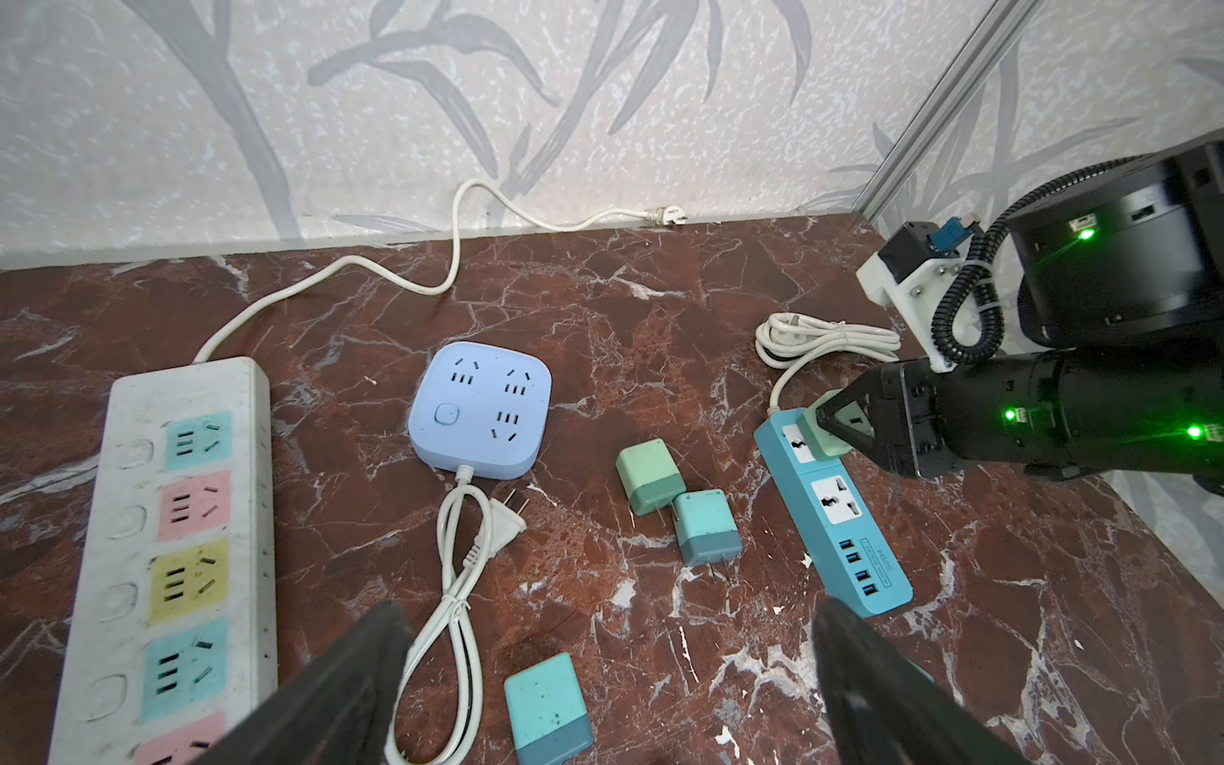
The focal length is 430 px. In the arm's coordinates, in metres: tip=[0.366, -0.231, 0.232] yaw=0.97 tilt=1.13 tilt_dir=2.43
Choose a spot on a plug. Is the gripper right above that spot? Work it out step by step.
Plug: pixel (507, 521)
Where the gripper would land: (533, 693)
Error right in the picture ≈ -0.026 m
Error up in the picture ≈ 0.095 m
Picture right, in the arm's axes = (cos(yaw), sin(yaw)) = (cos(0.97), sin(0.97)) = (0.565, 0.825)
Picture up, in the arm's axes = (-sin(yaw), cos(yaw)) = (-0.825, 0.565)
Move = error right × picture right + error up × picture up = -0.026 × (0.565, 0.825) + 0.095 × (-0.825, 0.565) = (-0.093, 0.032) m
Goal = tip + move = (0.366, -0.231) + (-0.093, 0.032) = (0.273, -0.199) m
Length of the move = √((-0.093)² + 0.032²) = 0.098 m
Lined up (within 0.02 m)? 0.098 ≥ 0.02, so no
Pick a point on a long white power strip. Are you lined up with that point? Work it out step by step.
Long white power strip: pixel (172, 639)
Where the gripper would land: (533, 693)
Error right in the picture ≈ -0.189 m
Error up in the picture ≈ 0.022 m
Picture right, in the arm's axes = (cos(yaw), sin(yaw)) = (cos(0.97), sin(0.97)) = (0.565, 0.825)
Picture up, in the arm's axes = (-sin(yaw), cos(yaw)) = (-0.825, 0.565)
Move = error right × picture right + error up × picture up = -0.189 × (0.565, 0.825) + 0.022 × (-0.825, 0.565) = (-0.125, -0.143) m
Goal = tip + move = (0.366, -0.231) + (-0.125, -0.143) = (0.241, -0.374) m
Length of the move = √((-0.125)² + (-0.143)²) = 0.190 m
Lined up (within 0.02 m)? 0.190 ≥ 0.02, so no
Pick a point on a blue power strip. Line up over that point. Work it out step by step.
Blue power strip: pixel (864, 577)
Where the gripper would land: (533, 693)
Error right in the picture ≈ 0.238 m
Error up in the picture ≈ 0.066 m
Picture right, in the arm's axes = (cos(yaw), sin(yaw)) = (cos(0.97), sin(0.97)) = (0.565, 0.825)
Picture up, in the arm's axes = (-sin(yaw), cos(yaw)) = (-0.825, 0.565)
Move = error right × picture right + error up × picture up = 0.238 × (0.565, 0.825) + 0.066 × (-0.825, 0.565) = (0.080, 0.234) m
Goal = tip + move = (0.366, -0.231) + (0.080, 0.234) = (0.446, 0.003) m
Length of the move = √(0.080² + 0.234²) = 0.247 m
Lined up before the move (within 0.02 m)? 0.247 ≥ 0.02, so no
